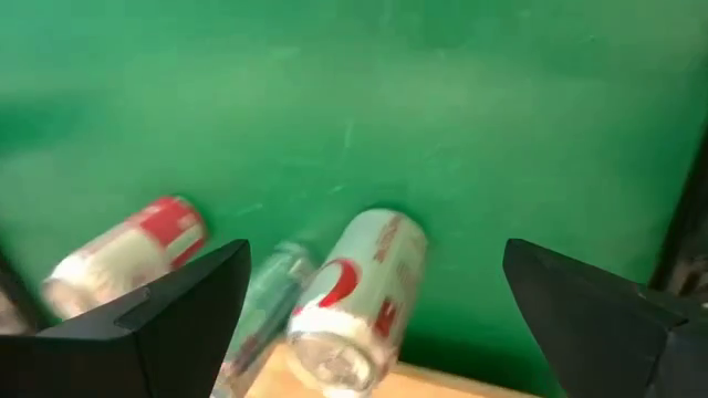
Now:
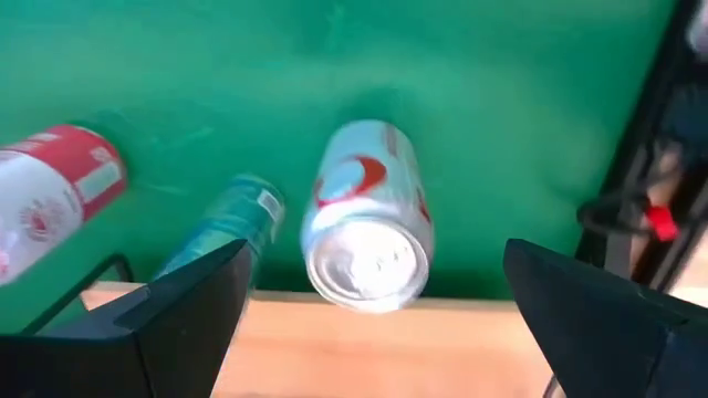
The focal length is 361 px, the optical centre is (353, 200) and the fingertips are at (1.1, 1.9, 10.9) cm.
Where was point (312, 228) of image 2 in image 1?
[292, 326]
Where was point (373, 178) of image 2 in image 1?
[341, 291]
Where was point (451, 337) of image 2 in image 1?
out of view
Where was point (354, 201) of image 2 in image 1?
[318, 313]
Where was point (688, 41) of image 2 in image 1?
out of view
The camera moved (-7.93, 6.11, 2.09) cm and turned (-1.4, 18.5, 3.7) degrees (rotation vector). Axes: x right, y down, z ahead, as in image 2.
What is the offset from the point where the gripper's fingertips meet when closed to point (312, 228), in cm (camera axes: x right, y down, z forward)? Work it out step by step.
Match in image 1: (292, 326)
Lens distortion: small
With the camera's turn undone = (292, 326) rotated by (1.4, -18.5, -3.7) degrees = (171, 338)
Disparity in x = 171 - 312 = -141 px
Pixels from centre = 171 - 353 = -182 px
Depth = (focal length * move right - pixels from centre * move ahead) / disparity = (361 * (-7.93) - (-182) * 2.09) / (-141) = (-2862.73 - (-380.38)) / (-141) = -2482.35 / (-141) = 17.6 cm
Right of the camera = (x - centre x) * depth / focal length = (312 - 353) * 17.6 / 361 = -2.0 cm
Down from the camera = (y - centre y) * depth / focal length = (228 - 200) * 17.6 / 361 = 1.4 cm
From the fingertips = (right, down, depth) - fingertips = (-2.0, 1.4, 17.6) - (1.1, 1.9, 10.9) = (-3.1, -0.5, 6.7) cm
If I closed now, would that point be between the fingertips? no
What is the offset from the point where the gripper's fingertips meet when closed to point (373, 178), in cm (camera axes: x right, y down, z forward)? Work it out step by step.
Match in image 1: (341, 291)
Lens distortion: small
With the camera's turn undone = (341, 291) rotated by (1.4, -18.5, -3.7) degrees = (225, 292)
Disparity in x = 225 - 373 = -148 px
Pixels from centre = 225 - 353 = -128 px
Depth = (focal length * move right - pixels from centre * move ahead) / disparity = (361 * (-7.93) - (-128) * 2.09) / (-148) = (-2862.73 - (-267.52)) / (-148) = -2595.21 / (-148) = 17.5 cm
Right of the camera = (x - centre x) * depth / focal length = (373 - 353) * 17.5 / 361 = 1.0 cm
Down from the camera = (y - centre y) * depth / focal length = (178 - 200) * 17.5 / 361 = -1.1 cm
From the fingertips = (right, down, depth) - fingertips = (1.0, -1.1, 17.5) - (1.1, 1.9, 10.9) = (-0.1, -3.0, 6.6) cm
If I closed now, would that point be between the fingertips? no
